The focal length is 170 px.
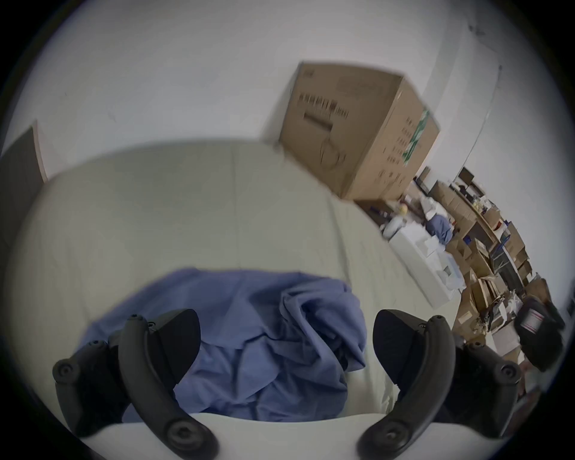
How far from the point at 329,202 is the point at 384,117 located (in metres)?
0.340

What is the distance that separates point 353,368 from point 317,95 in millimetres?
912

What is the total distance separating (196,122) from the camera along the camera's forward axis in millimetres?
650

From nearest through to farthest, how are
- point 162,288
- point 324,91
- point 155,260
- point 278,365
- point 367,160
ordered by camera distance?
1. point 278,365
2. point 162,288
3. point 155,260
4. point 367,160
5. point 324,91

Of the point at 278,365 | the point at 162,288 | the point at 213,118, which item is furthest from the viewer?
the point at 213,118

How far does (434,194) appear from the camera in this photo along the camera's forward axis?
96.6cm

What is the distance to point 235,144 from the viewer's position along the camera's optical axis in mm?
724

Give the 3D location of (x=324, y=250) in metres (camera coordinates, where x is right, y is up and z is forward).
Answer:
(0.086, -0.046, 0.394)

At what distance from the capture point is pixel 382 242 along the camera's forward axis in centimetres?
49.6

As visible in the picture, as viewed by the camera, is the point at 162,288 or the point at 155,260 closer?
the point at 162,288

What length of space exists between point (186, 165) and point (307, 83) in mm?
679

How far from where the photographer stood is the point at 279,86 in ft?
2.253

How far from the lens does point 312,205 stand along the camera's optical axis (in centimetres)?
51.4

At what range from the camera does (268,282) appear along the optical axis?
0.294 meters

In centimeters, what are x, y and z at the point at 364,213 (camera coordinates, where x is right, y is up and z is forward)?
(28.4, 6.5, 59.2)

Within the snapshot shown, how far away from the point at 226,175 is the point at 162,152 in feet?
1.150

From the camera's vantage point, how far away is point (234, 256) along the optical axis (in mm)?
315

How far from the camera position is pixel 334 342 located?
0.224m

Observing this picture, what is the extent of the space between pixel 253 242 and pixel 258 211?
106 millimetres

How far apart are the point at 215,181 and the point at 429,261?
0.687 meters

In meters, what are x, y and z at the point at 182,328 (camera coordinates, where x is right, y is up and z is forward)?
(-0.054, -0.050, 0.067)

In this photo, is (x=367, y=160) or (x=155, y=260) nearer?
(x=155, y=260)

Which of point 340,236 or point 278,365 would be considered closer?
point 278,365
